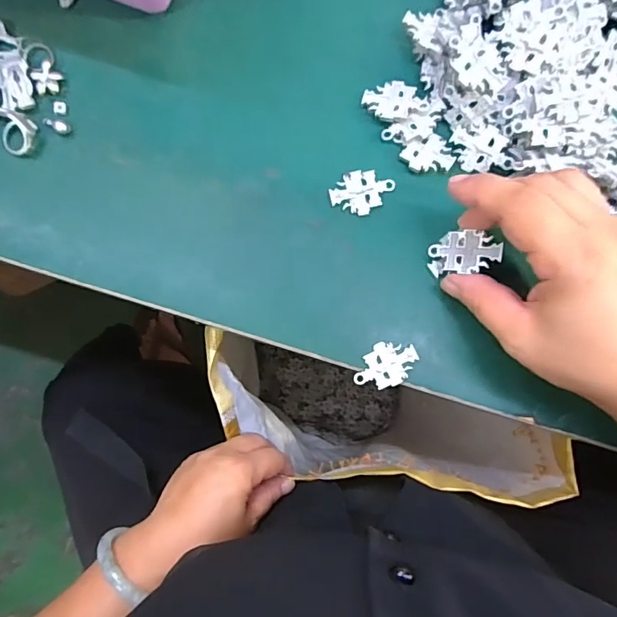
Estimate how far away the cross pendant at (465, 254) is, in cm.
26.3
